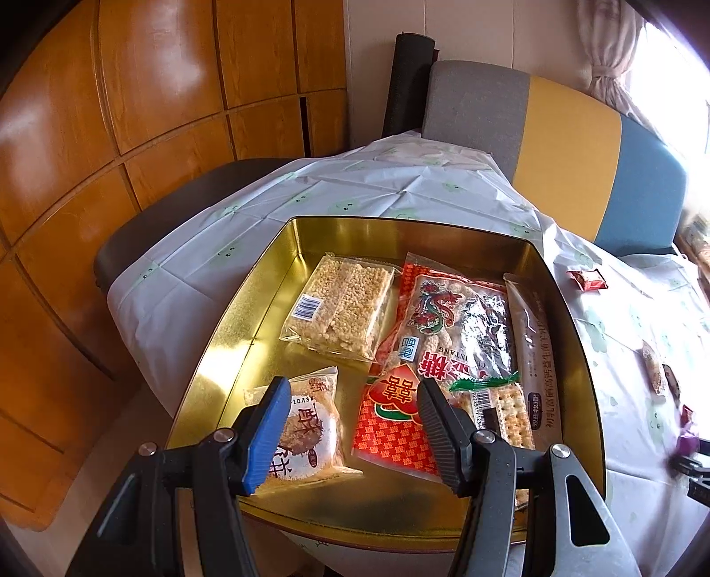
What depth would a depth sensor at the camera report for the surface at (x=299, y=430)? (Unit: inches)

6.2

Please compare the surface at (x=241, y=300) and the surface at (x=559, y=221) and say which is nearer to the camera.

surface at (x=241, y=300)

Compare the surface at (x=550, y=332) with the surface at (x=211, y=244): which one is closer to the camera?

surface at (x=550, y=332)

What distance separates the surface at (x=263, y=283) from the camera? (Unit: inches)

9.7

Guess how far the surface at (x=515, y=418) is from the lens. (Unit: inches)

5.8

